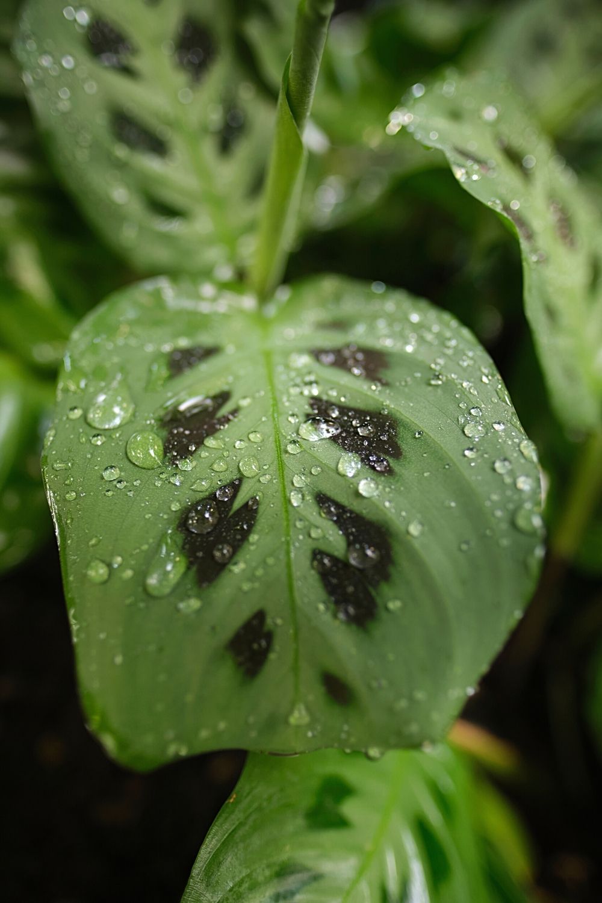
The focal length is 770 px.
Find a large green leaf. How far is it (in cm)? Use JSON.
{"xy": [286, 516], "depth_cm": 11.8}
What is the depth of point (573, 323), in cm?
16.5
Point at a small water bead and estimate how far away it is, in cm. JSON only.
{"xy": [165, 567], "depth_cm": 11.6}
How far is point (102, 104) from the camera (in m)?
0.17
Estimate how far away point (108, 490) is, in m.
0.12
